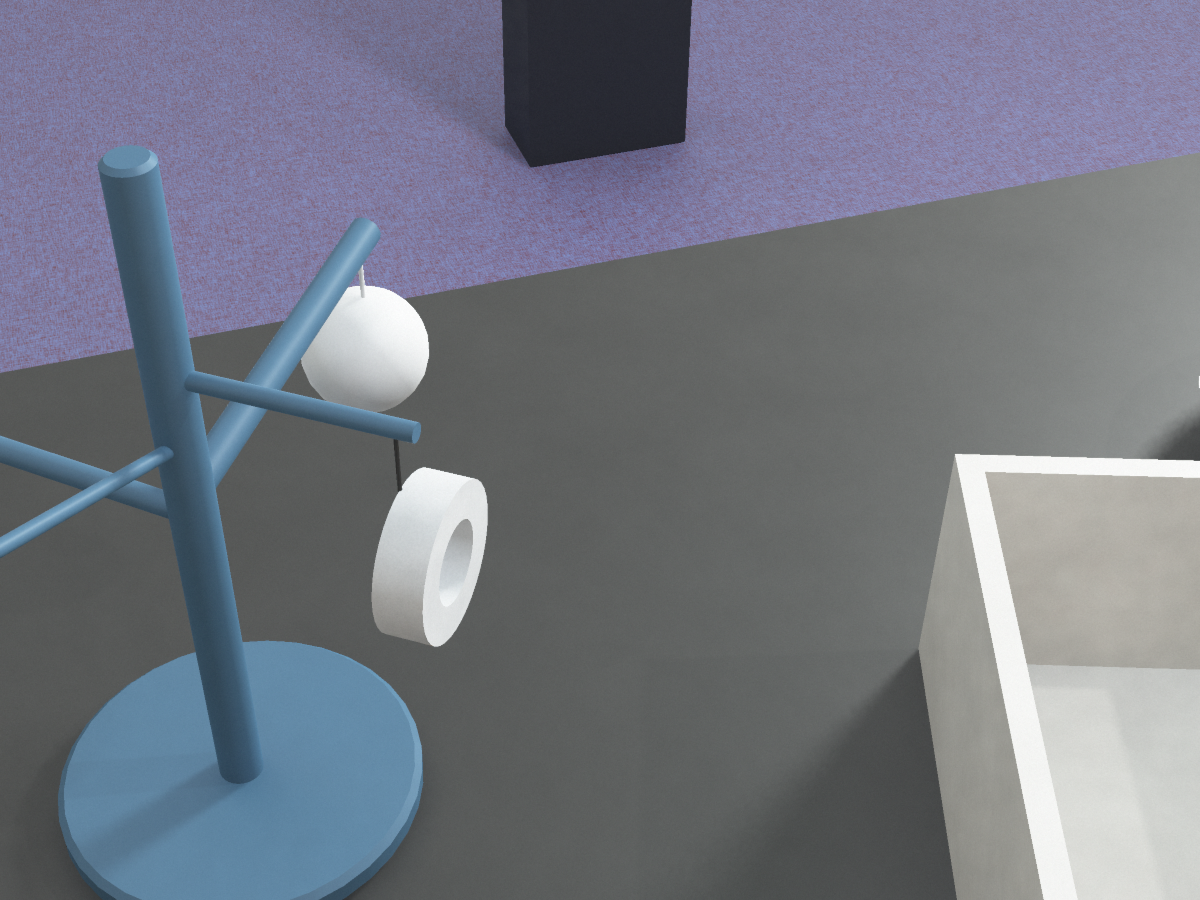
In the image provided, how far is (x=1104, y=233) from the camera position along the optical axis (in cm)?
109.1

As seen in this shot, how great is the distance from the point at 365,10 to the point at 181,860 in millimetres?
2802

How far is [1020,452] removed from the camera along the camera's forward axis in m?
0.924

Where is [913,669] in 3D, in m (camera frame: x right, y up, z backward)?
(0.146, -0.102, -0.802)

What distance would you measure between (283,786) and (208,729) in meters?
0.048

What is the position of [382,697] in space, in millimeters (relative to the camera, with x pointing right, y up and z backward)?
(-97, -110, -767)

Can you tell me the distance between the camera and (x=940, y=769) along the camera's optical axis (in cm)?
74.9

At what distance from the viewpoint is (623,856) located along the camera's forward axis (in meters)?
0.719

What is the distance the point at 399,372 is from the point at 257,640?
159mm

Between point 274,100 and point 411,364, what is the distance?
94.34 inches

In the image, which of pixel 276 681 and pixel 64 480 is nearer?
pixel 64 480

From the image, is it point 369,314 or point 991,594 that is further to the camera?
point 369,314

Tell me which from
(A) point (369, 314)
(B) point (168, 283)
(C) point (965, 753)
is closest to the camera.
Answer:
(B) point (168, 283)

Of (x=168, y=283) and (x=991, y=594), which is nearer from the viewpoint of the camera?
(x=168, y=283)

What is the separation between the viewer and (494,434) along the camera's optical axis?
93.1 centimetres

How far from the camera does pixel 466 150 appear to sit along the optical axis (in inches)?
114.11

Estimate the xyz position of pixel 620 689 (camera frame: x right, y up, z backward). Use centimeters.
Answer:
(0.9, -11.0, -79.1)

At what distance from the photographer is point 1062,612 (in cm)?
77.9

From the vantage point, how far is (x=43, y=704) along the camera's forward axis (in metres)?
0.780

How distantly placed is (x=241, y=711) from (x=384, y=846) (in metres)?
0.081

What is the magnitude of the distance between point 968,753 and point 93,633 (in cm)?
40.8

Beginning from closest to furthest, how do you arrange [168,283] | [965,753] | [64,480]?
[168,283] < [64,480] < [965,753]

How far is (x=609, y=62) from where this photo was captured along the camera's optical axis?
2779mm
